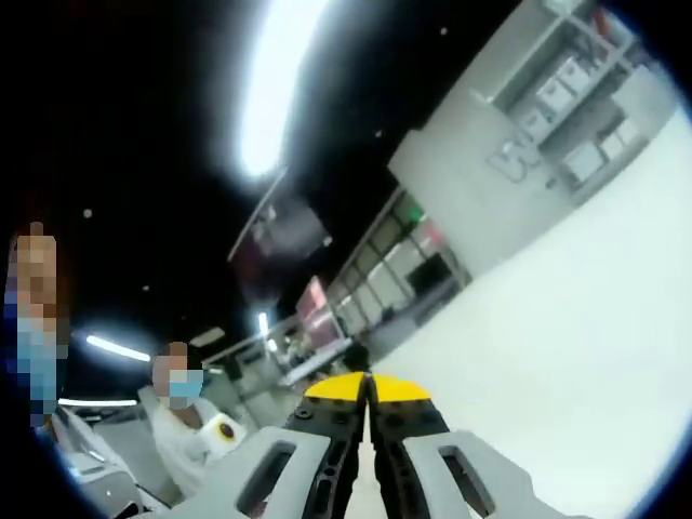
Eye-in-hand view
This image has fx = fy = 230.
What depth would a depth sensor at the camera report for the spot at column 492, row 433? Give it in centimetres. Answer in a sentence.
I'd estimate 14.1cm.
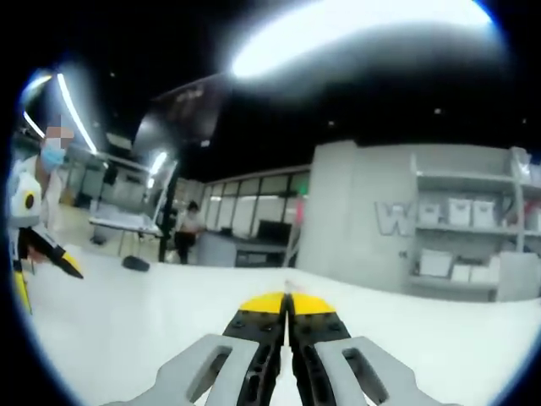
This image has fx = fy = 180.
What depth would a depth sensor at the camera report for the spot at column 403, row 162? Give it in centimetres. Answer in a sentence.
I'd estimate 271.3cm.
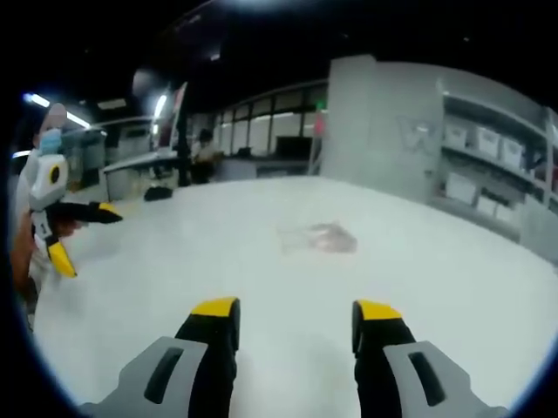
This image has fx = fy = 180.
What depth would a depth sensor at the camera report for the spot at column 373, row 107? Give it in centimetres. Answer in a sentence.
I'd estimate 259.5cm.
